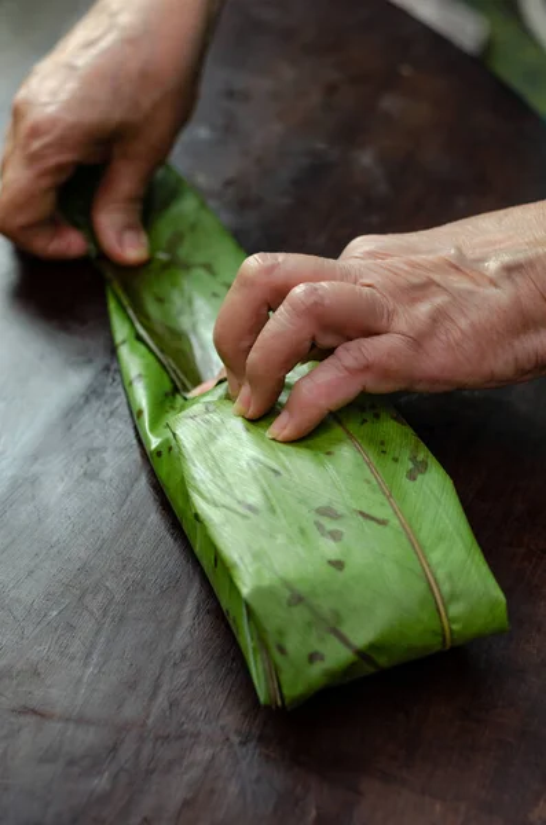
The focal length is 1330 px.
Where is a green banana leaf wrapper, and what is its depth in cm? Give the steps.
Location: (286, 510)
Endpoints: (76, 180), (410, 659)
Apparent size = sqrt((410 - 76)**2 + (659 - 180)**2) = 584 px
Physical size ~ 25.0 cm
Distance from the camera = focal length * physical size / apparent size = 1330 * 25.0 / 584 = 56.9 cm
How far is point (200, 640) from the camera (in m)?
0.574
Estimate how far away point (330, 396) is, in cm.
59.5
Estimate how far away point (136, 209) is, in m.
0.750
